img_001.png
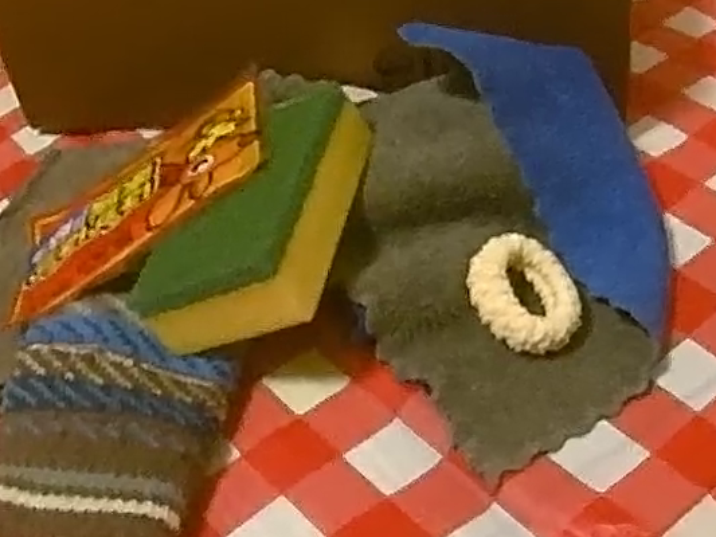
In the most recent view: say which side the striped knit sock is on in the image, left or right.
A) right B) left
B)
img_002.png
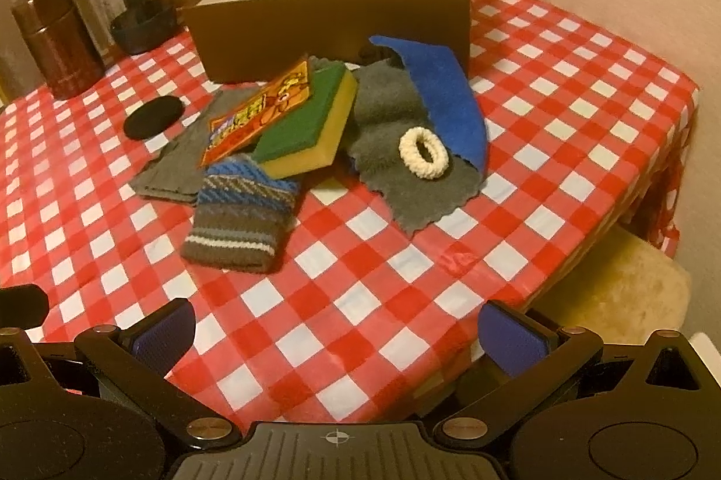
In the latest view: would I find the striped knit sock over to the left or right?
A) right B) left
B)
